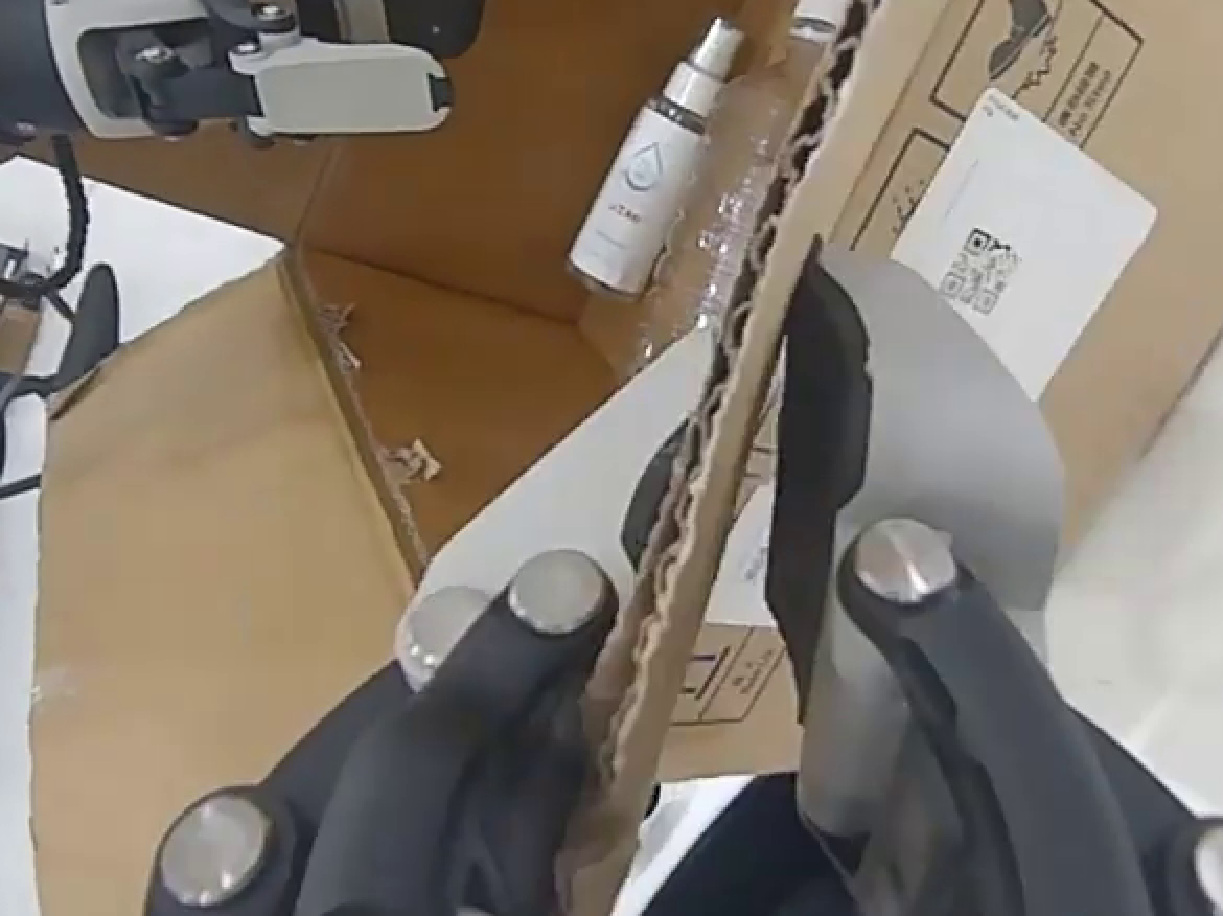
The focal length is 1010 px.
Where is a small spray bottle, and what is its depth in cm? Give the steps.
Position in the image: (642, 195)
Edge pixels: (599, 290), (724, 20)
Span in pixels = √((724 - 599)² + (290 - 20)²) = 298 px
Physical span ≈ 13.2 cm
Depth = focal length · physical span / span in pixels = 1010 · 13.2 / 298 = 44.7 cm
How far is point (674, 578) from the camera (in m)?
0.094
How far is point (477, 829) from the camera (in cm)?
7.0
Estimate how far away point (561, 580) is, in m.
0.087
